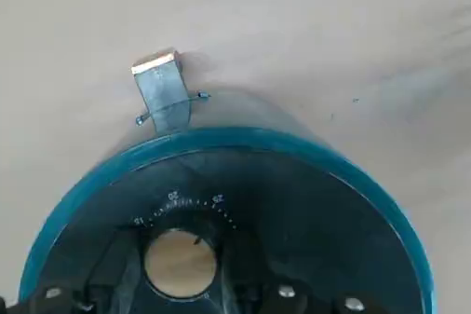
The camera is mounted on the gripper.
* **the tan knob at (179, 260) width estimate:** 30 millimetres.
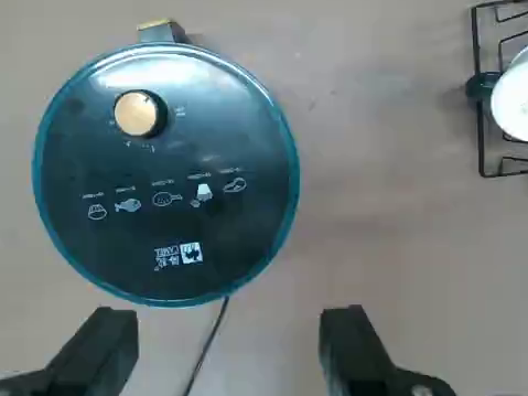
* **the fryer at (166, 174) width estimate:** 209 millimetres.
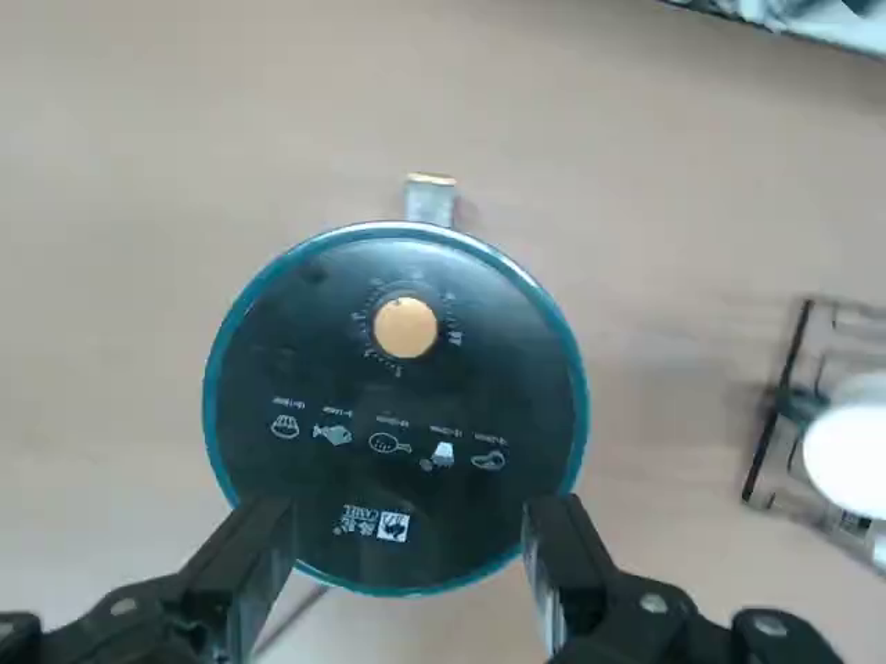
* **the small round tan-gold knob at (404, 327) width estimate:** 31 millimetres.
